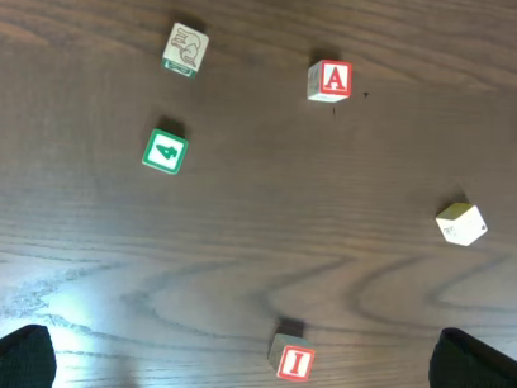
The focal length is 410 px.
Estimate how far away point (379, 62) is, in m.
0.405
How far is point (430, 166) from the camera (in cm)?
42.7
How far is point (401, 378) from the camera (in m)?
0.435
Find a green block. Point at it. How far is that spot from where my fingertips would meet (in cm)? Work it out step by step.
Where the fingertips would meet: pixel (234, 348), depth ~ 9.5 cm
Green block: pixel (166, 148), depth ~ 33.3 cm
Forward = object depth - fingertip depth = 33.3 - 9.5 = 23.8 cm
Right of the fingertips ~ -5.7 cm
Down from the fingertips ~ -7.7 cm
Distance = sqrt(forward**2 + right**2 + down**2) = sqrt(23.8**2 + (-5.7)**2 + (-7.7)**2) = 25.7 cm
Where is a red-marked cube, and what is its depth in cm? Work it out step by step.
Location: (290, 351)
Opposite edges: (270, 353), (312, 363)
Span in pixels = sqrt((312 - 270)**2 + (363 - 353)**2) = 43 px
True span ~ 3.9 cm
Depth = focal length * true span / span in pixels = 410 * 3.9 / 43 = 37.2 cm
